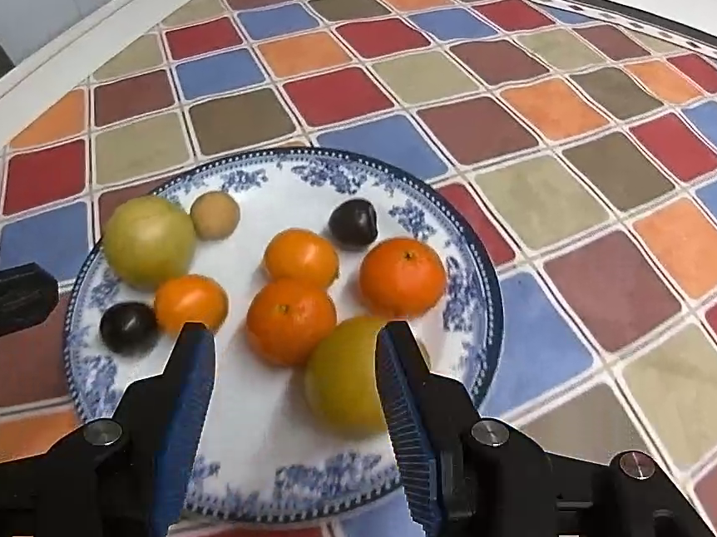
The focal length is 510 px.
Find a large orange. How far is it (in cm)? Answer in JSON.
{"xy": [294, 314], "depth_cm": 21.3}
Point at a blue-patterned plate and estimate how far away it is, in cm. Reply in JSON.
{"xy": [266, 464], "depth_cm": 19.2}
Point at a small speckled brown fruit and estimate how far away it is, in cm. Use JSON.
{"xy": [215, 213], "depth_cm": 27.8}
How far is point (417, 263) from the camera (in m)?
0.228
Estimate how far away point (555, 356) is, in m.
0.219
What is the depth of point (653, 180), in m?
0.295
